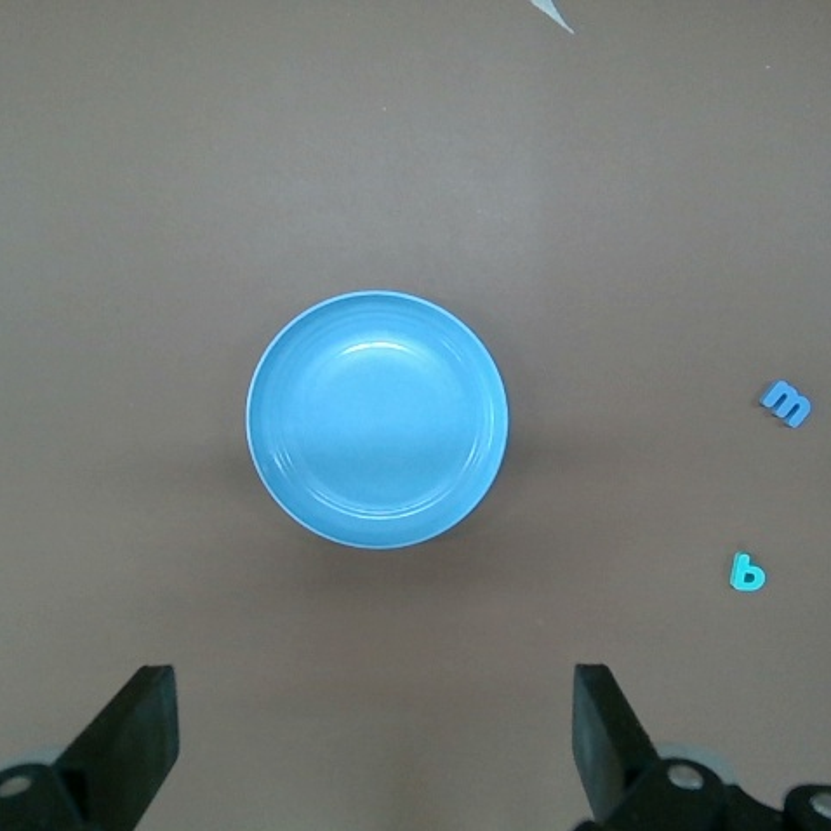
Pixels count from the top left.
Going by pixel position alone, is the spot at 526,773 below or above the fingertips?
below
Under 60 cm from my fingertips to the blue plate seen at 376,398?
yes
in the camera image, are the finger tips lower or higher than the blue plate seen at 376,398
lower
